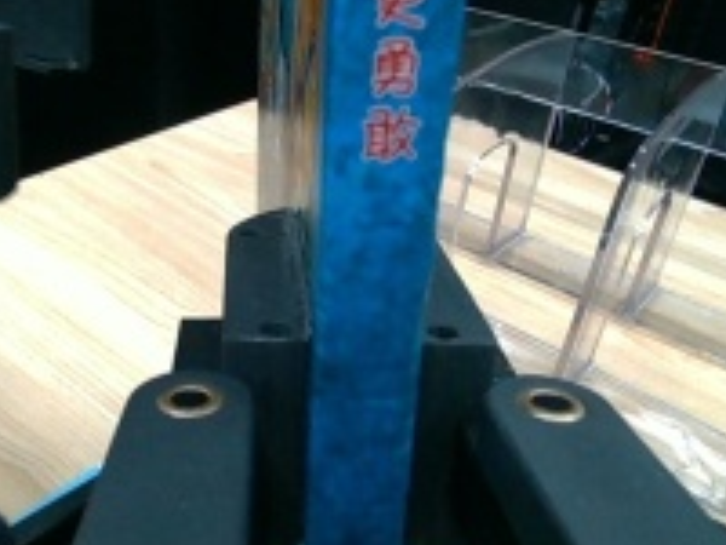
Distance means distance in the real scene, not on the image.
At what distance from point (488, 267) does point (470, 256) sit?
0.047 feet

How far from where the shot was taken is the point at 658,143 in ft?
1.017

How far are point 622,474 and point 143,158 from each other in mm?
508

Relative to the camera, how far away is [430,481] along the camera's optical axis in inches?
3.29

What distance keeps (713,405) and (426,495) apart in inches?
13.25

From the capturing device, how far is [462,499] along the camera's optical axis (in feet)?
0.270

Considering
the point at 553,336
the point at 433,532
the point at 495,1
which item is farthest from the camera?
the point at 495,1

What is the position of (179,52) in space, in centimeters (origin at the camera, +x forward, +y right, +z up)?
(136.6, -32.7, 39.2)

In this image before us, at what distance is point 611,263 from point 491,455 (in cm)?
27.0

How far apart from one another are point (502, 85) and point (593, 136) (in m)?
1.533

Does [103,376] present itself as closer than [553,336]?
Yes

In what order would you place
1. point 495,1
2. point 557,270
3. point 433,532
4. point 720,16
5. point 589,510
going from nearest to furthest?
point 589,510
point 433,532
point 557,270
point 495,1
point 720,16

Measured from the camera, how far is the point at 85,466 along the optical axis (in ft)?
0.994

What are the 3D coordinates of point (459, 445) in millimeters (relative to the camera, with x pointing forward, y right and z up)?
(82, 9, -17)

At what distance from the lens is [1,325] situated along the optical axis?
371 millimetres

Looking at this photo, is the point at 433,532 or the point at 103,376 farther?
the point at 103,376

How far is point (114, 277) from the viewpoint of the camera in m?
0.414

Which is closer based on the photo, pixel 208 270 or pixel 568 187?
pixel 208 270

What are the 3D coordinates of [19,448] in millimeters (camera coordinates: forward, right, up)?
(307, -140, -72)

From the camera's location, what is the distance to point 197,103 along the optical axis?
4.768 feet

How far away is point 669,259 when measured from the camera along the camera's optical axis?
1.620 feet

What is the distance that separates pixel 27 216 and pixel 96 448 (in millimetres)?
204

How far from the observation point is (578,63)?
1.387 feet
